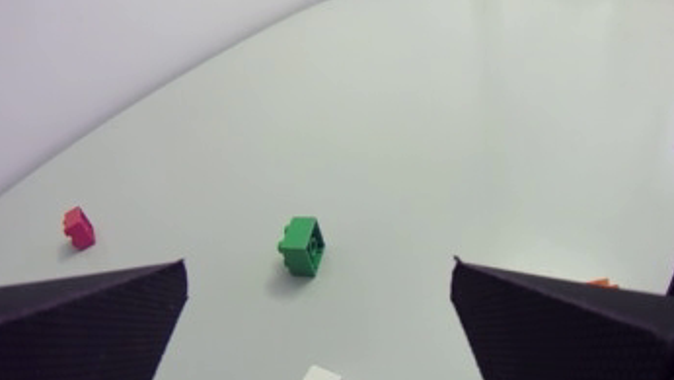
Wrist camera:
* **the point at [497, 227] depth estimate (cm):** 31.8
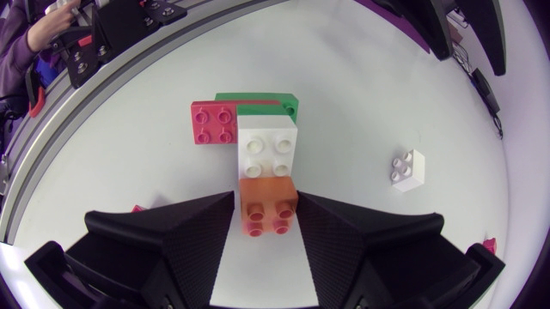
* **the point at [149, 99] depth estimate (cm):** 16.9
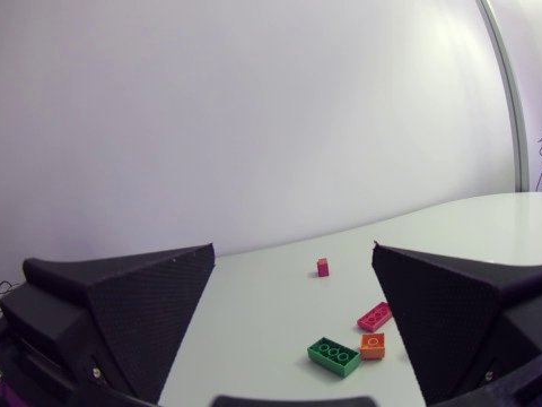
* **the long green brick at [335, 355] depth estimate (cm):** 27.3
